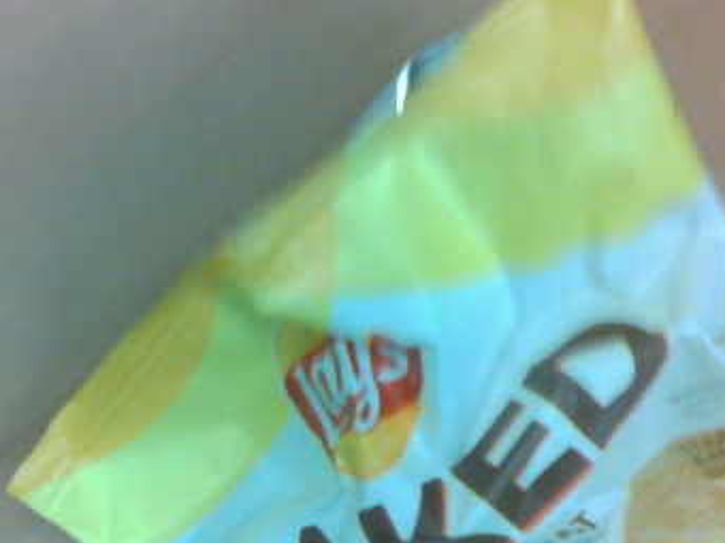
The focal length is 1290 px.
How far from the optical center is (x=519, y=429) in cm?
18.6

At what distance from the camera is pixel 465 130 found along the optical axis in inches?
6.90

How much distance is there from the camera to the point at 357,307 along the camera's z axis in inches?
6.97

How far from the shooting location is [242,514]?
19.9 centimetres

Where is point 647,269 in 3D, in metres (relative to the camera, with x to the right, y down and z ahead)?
(0.039, 0.000, 0.184)

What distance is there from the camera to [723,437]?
20.3 centimetres

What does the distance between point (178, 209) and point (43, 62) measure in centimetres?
3.4

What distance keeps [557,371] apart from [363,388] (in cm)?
2.7

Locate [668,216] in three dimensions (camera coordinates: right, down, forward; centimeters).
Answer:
(4.2, -0.8, 18.3)

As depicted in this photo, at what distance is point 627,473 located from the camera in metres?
0.198

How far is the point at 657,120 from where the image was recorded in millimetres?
180

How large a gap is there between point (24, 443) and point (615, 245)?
0.101 meters

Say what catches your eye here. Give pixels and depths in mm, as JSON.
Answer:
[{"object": "bag", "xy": [495, 478], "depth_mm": 188}]

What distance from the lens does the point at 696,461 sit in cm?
20.4
